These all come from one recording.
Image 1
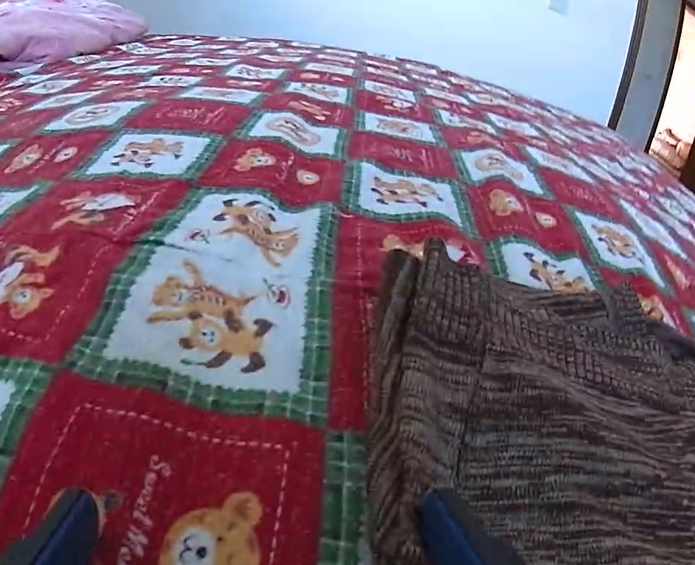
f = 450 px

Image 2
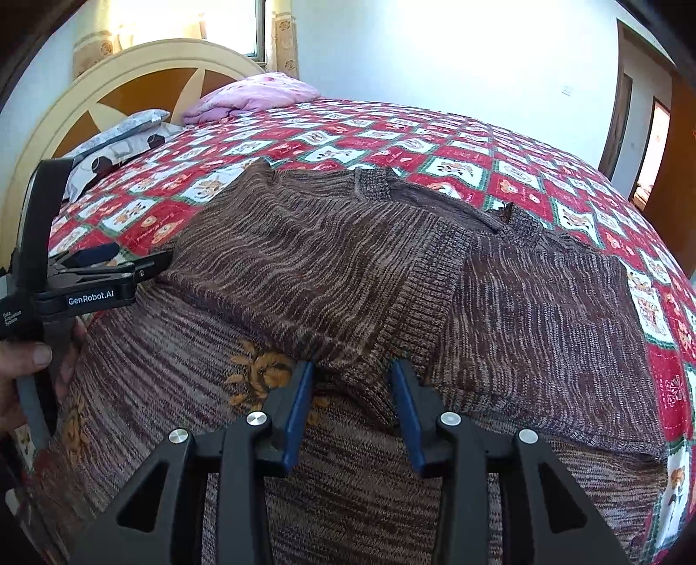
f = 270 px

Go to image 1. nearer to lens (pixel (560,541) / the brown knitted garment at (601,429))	pixel (560,541)
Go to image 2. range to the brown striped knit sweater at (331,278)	144 mm
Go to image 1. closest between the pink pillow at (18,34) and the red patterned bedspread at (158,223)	the red patterned bedspread
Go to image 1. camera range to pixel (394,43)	1778 mm
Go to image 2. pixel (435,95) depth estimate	1411 mm
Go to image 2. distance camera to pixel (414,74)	1346 mm
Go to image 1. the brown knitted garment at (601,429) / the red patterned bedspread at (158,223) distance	227 mm
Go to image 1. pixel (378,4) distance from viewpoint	1678 mm
